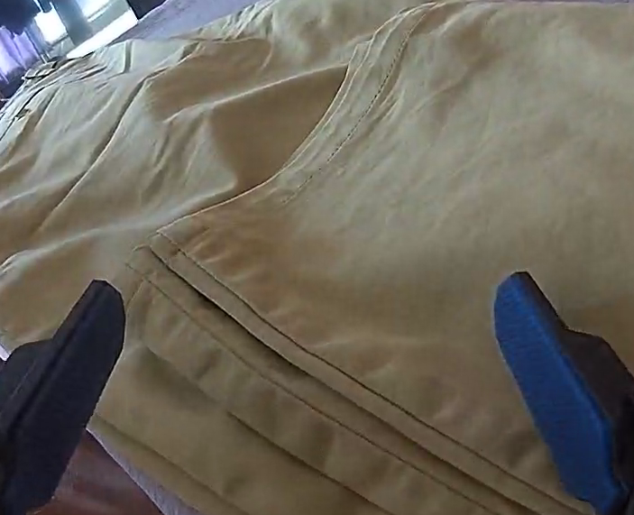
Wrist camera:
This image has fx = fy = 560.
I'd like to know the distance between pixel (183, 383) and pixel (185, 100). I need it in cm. 17.7 centimeters
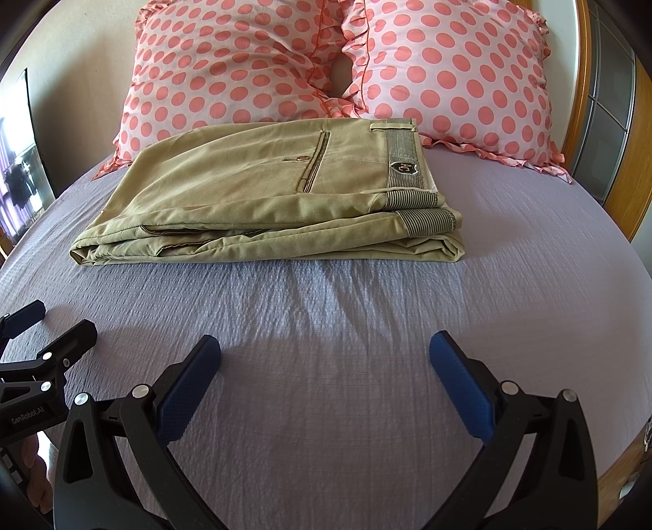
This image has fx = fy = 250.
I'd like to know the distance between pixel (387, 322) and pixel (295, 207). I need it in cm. 7.9 centimeters
